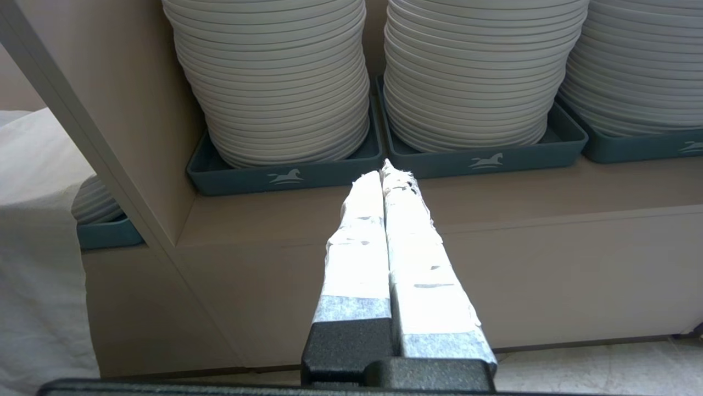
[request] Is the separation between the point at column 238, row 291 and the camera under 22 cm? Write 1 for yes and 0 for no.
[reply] 0
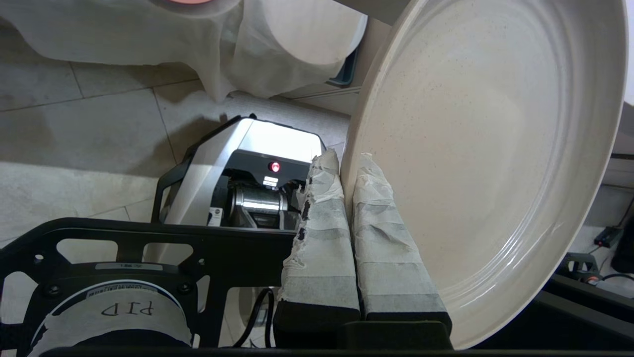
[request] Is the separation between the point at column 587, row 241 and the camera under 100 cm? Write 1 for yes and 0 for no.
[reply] 0
